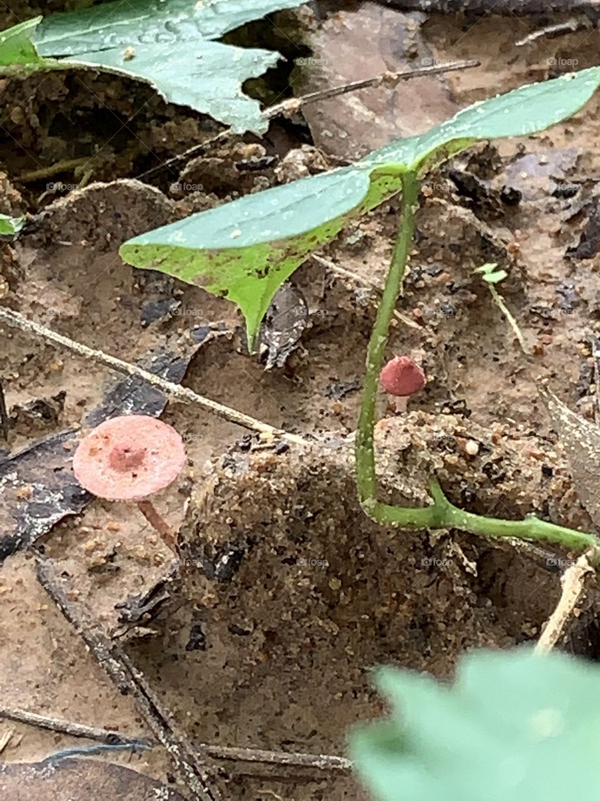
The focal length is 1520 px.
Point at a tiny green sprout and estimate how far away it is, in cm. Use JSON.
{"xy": [499, 300], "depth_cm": 25.4}
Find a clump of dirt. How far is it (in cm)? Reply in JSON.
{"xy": [347, 578], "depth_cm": 20.6}
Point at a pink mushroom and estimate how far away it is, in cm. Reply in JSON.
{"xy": [132, 464], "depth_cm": 20.8}
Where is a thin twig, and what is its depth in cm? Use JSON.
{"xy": [303, 100], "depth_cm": 28.4}
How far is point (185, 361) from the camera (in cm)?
24.3
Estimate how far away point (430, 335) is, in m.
0.24
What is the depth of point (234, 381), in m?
0.24
